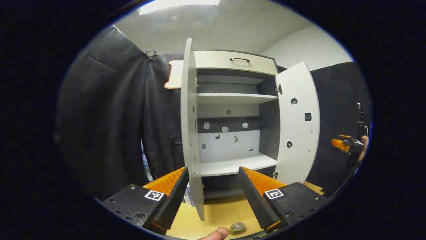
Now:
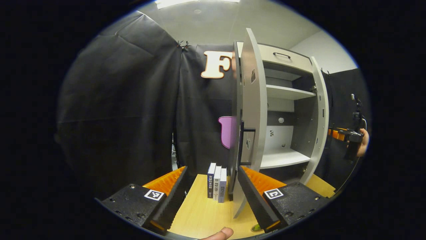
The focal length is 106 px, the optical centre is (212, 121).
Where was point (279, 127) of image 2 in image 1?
[244, 132]
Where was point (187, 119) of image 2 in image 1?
[154, 129]
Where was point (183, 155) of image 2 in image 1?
[153, 164]
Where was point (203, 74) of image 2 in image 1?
[166, 85]
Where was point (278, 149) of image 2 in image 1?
[245, 154]
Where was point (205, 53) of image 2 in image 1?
[170, 63]
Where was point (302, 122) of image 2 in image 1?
[267, 126]
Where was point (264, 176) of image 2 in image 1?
on the gripper
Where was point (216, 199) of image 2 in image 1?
[189, 203]
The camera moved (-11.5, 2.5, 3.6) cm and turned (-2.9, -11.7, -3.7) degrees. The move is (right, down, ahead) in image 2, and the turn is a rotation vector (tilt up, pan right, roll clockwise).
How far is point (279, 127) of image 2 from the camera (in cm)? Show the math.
In image 1: (244, 132)
Lens distortion: too large to triangulate
Estimated depth: about 67.5 cm
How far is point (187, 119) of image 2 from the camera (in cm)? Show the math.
In image 1: (154, 129)
Lens distortion: too large to triangulate
Estimated depth: about 79.7 cm
